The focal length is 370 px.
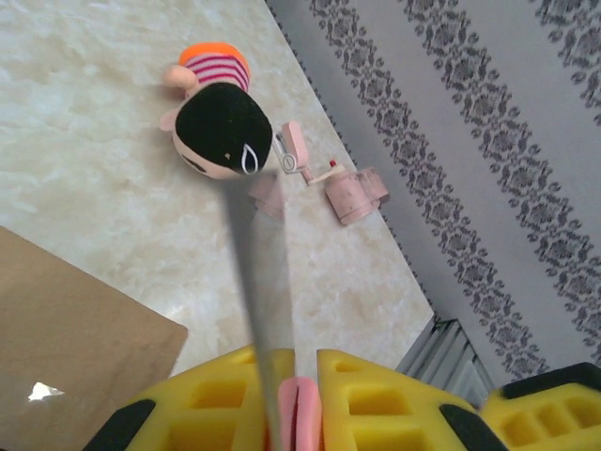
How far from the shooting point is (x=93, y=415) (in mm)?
147

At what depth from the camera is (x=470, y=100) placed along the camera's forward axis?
54.6 cm

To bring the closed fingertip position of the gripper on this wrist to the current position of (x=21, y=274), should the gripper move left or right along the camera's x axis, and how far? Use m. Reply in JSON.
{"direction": "left", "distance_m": 0.112}

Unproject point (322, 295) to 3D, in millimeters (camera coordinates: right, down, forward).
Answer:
(37, 87, 481)

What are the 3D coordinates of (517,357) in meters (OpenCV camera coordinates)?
(0.381, 0.219, 0.623)

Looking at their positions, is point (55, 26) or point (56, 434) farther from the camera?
point (55, 26)

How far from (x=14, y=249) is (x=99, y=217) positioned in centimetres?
19.8

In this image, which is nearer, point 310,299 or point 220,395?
point 220,395

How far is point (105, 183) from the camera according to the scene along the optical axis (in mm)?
351

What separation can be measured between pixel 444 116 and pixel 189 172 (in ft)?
1.329

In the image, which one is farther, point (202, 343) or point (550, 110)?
point (550, 110)

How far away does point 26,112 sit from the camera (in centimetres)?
32.8

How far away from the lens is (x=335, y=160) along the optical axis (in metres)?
0.606

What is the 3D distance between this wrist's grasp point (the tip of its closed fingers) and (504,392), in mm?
96

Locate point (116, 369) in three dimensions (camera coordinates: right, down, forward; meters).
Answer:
(-0.076, 0.061, 0.158)

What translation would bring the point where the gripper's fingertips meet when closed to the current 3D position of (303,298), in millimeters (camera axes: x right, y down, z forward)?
(11, 52, 366)

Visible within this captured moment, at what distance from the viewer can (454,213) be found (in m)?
0.616

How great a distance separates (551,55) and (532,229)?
0.783 ft

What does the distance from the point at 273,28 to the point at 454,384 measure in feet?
2.195

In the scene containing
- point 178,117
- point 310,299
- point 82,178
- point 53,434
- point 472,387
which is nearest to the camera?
point 53,434

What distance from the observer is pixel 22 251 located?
0.498ft

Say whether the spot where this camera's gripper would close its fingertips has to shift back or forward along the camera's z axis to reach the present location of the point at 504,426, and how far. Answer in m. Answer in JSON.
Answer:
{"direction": "forward", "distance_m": 0.039}

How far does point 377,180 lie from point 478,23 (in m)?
0.256

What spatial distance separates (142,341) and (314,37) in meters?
0.652

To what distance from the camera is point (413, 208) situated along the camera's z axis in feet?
2.156

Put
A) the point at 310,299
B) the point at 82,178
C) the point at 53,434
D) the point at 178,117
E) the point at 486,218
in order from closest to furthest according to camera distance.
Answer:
the point at 53,434, the point at 82,178, the point at 178,117, the point at 310,299, the point at 486,218

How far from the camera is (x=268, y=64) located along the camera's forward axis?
58.4 cm
